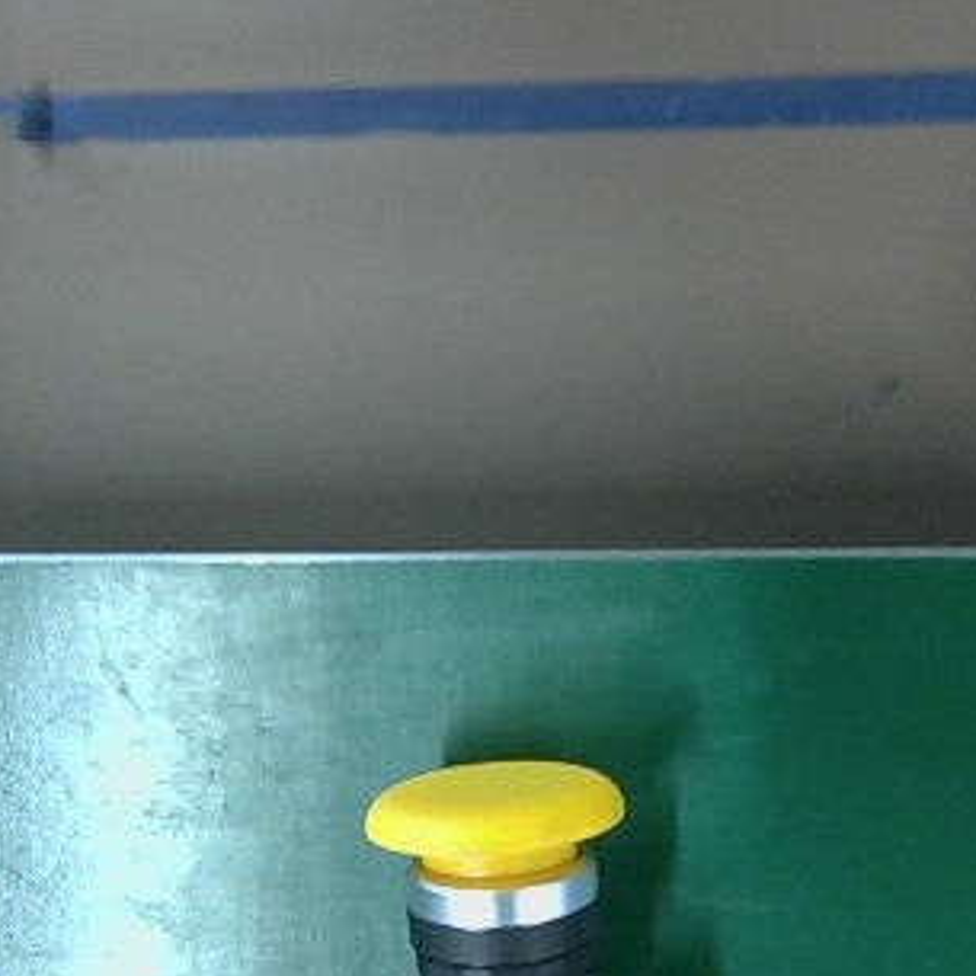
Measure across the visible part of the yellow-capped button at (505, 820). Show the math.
Real span ≈ 3.9 cm
Opposite edges: (366, 820), (619, 820)
Apparent span = 619 − 366 = 253 px
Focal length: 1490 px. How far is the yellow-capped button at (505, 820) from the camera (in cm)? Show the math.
Depth = focal length × real span ÷ apparent span = 1490 × 3.9 ÷ 253 = 23.0 cm
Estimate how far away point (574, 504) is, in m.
0.308
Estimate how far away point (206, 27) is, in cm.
31.1
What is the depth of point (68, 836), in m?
0.258
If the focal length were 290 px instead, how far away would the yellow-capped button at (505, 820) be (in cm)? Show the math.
Depth = focal length × real span ÷ apparent span = 290 × 3.9 ÷ 253 = 4.5 cm
